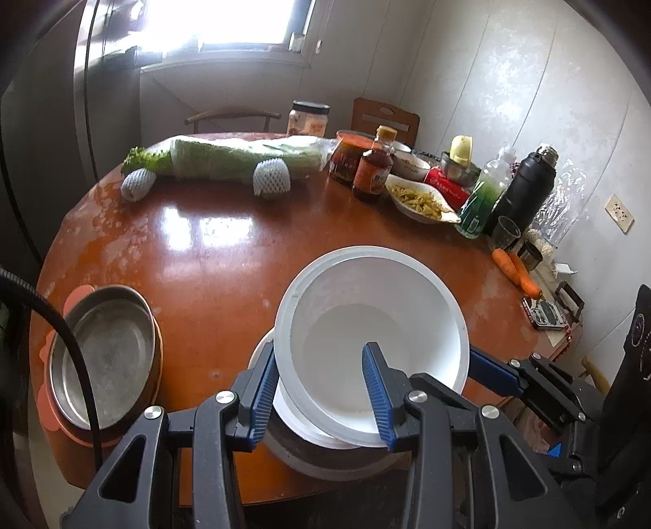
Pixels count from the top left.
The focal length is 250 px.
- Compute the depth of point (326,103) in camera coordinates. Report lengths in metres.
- 1.158 m.
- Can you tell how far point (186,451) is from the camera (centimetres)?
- 15.0 cm.
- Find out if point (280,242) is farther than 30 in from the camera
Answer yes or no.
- No.
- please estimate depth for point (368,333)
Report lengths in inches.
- 6.3 in.
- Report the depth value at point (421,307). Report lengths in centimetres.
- 15.1 cm.
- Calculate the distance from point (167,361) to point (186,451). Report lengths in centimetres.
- 8.9 cm.
